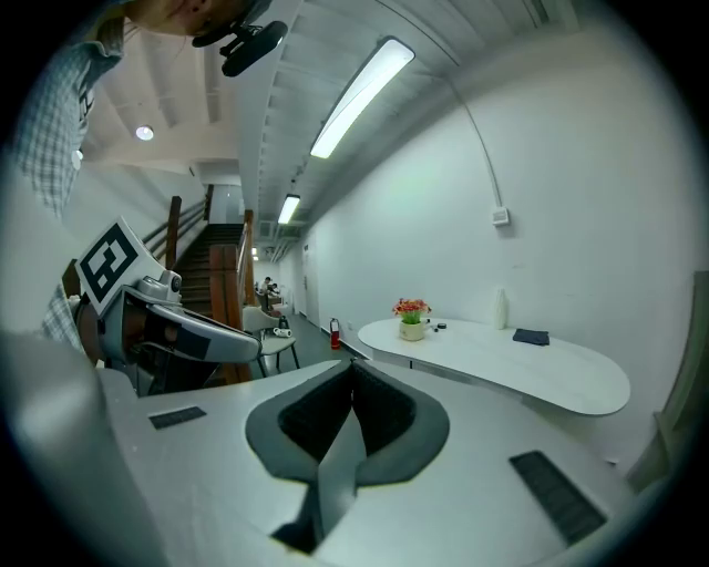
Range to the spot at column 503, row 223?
Around 66.6 cm.

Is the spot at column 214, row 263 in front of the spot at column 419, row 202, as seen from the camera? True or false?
True.

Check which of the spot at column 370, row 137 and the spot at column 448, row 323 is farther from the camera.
The spot at column 370, row 137 is further away.

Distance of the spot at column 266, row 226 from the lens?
Estimated at 397.4 cm.

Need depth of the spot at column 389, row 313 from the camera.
Somewhere near 152.9 cm.

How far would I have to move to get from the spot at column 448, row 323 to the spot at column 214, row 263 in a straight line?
Close to 142.1 cm.

